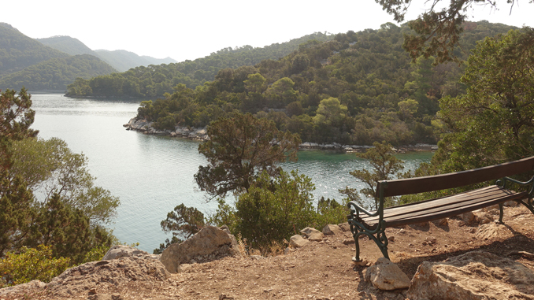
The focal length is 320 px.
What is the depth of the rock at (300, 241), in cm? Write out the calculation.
Opposite edges: (289, 241), (309, 241)
Actual span ~ 27.2 cm
Span in pixels = 309 - 289 = 20 px
Depth = focal length * actual span / span in pixels = 320 * 27.2 / 20 = 435.2 cm
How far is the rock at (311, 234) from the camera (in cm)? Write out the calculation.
Opposite edges: (302, 229), (321, 239)
Actual span ~ 32.3 cm
Span in pixels = sqrt((321 - 302)**2 + (239 - 229)**2) = 21 px
Depth = focal length * actual span / span in pixels = 320 * 32.3 / 21 = 492.2 cm
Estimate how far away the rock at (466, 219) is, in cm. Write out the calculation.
Opposite edges: (457, 216), (476, 216)
Actual span ~ 26.4 cm
Span in pixels = 476 - 457 = 19 px
Depth = focal length * actual span / span in pixels = 320 * 26.4 / 19 = 444.6 cm
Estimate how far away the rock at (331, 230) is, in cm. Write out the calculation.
Opposite edges: (321, 230), (341, 230)
Actual span ~ 27.7 cm
Span in pixels = 341 - 321 = 20 px
Depth = focal length * actual span / span in pixels = 320 * 27.7 / 20 = 443.2 cm
